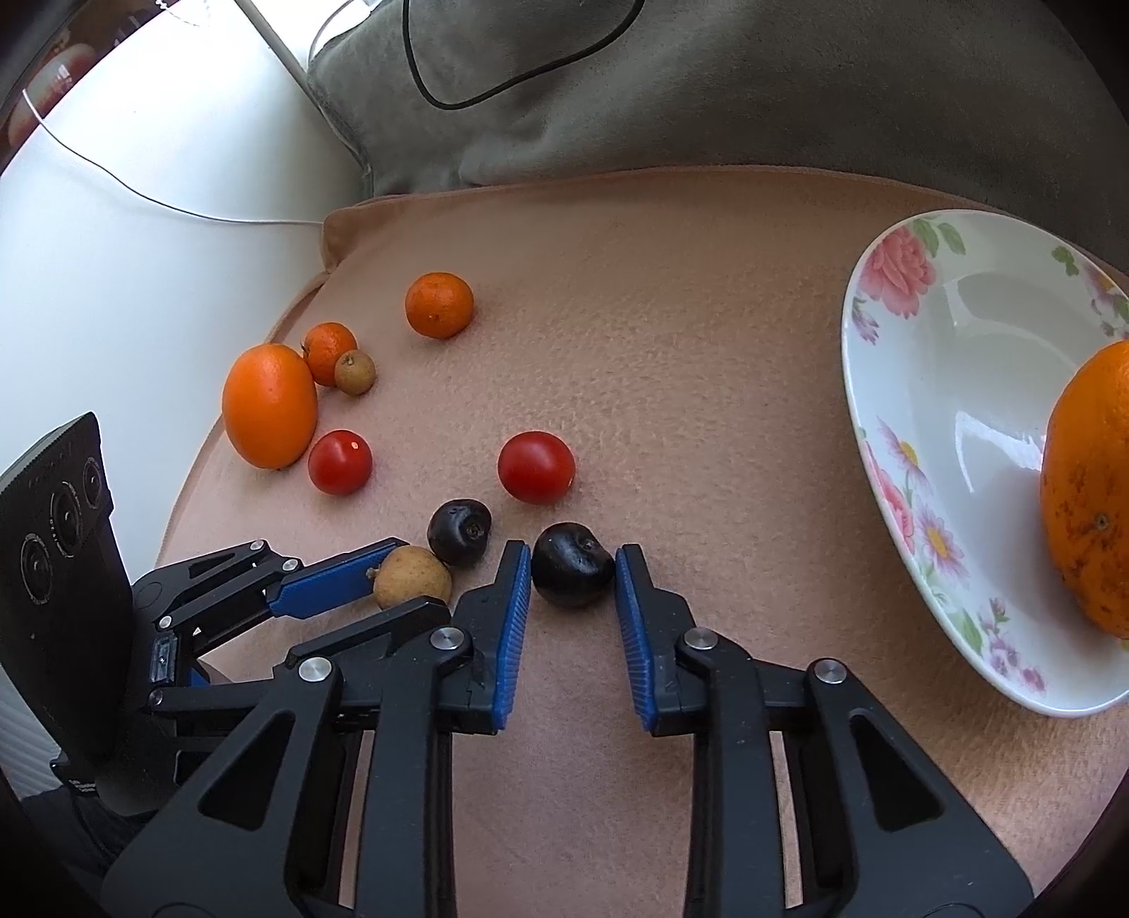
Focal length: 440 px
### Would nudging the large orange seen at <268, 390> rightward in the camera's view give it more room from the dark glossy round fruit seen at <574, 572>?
no

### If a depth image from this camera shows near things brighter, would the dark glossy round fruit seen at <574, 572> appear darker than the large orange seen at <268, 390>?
no

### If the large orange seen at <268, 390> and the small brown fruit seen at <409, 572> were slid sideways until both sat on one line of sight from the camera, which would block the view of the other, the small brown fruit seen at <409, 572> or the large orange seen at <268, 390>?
the small brown fruit

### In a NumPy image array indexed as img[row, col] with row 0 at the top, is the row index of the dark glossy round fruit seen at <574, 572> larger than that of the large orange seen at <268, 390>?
yes

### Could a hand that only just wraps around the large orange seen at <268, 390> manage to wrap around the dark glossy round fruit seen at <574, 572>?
yes

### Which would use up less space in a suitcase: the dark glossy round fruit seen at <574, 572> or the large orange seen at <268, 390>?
the dark glossy round fruit

